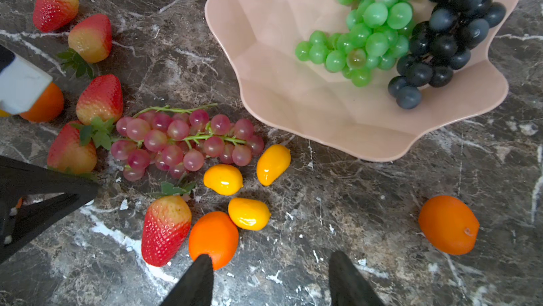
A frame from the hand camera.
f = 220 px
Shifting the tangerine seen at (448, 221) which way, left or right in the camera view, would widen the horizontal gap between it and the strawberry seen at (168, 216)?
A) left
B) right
B
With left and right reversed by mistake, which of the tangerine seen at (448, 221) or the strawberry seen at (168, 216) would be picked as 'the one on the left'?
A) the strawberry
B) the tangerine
B
